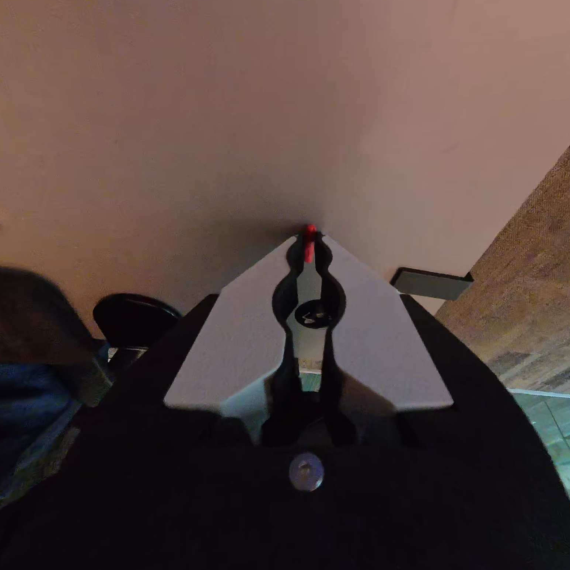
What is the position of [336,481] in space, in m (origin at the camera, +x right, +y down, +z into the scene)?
(0.009, 0.032, 0.050)

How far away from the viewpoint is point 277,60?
9.9cm

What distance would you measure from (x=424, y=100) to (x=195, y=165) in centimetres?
9.8

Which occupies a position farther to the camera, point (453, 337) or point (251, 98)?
point (251, 98)

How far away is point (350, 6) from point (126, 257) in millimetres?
163

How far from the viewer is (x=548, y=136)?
0.107 meters

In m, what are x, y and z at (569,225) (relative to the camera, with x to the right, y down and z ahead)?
(0.974, -0.207, 0.916)

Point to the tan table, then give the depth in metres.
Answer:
(262, 65), 0.100 metres

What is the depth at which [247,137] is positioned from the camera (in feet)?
0.395

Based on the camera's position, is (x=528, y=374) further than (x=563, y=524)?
Yes

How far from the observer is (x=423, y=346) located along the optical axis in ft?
0.247

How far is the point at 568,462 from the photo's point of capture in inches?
110.34

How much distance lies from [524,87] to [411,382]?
0.114 meters

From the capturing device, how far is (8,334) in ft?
0.761

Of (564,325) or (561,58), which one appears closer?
(561,58)

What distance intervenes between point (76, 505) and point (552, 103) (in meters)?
0.176

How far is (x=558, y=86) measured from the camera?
0.308 ft

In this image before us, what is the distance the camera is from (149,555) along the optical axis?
0.148 ft
